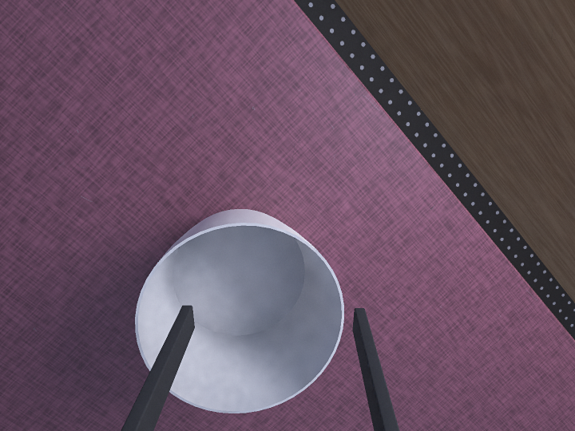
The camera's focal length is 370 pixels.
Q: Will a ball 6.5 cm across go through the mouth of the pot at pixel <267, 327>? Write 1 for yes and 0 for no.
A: 1
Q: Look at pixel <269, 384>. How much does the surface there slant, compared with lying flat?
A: 86 deg
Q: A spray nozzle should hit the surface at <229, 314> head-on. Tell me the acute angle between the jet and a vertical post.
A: 0 deg
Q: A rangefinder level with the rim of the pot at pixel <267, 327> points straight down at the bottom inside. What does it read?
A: 7.0 cm
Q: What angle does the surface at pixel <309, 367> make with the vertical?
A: 4 deg
